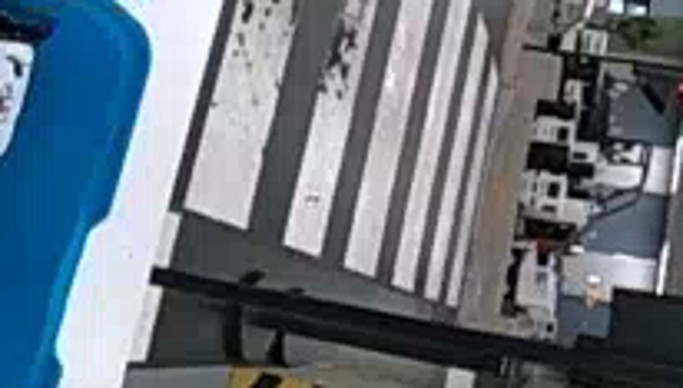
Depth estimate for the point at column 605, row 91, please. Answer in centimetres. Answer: 983.0 centimetres.
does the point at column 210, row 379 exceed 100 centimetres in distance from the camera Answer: Yes.
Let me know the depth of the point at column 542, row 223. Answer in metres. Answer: 10.187 metres.
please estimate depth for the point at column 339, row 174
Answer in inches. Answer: 125.1 inches.
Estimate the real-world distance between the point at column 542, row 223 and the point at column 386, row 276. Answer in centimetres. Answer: 658.2 centimetres.
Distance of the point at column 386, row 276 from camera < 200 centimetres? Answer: No.
